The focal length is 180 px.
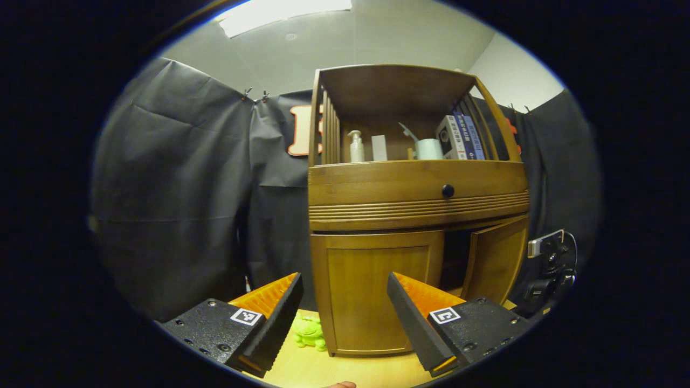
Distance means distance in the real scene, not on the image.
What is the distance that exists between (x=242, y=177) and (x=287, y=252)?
1.485 feet

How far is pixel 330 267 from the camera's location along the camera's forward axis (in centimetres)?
32.8

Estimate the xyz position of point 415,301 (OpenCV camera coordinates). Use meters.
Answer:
(0.048, 0.081, 0.089)

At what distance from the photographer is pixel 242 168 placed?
0.608m

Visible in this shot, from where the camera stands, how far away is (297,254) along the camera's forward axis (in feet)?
2.639

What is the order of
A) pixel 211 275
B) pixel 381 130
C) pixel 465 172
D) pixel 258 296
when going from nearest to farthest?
1. pixel 258 296
2. pixel 465 172
3. pixel 211 275
4. pixel 381 130

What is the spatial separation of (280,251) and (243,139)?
611 millimetres

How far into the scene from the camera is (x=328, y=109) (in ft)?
1.741

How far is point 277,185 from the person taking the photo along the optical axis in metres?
0.754

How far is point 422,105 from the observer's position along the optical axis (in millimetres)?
597

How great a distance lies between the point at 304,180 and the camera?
78.1 centimetres

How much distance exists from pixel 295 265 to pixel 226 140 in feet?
2.435

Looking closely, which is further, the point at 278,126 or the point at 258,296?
the point at 278,126

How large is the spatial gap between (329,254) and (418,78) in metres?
0.679

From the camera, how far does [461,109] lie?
516 mm

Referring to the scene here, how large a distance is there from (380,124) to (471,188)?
1.759 feet

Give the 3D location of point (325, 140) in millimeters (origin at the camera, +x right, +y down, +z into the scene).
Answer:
(-55, -183, 478)

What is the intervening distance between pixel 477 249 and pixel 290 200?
2.449 feet

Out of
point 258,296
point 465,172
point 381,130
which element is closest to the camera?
point 258,296

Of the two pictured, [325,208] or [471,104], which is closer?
[325,208]

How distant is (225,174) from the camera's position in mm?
523

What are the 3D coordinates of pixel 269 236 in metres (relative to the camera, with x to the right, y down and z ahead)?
(-0.335, 0.209, 0.701)

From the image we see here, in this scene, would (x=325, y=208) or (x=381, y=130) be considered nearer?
(x=325, y=208)
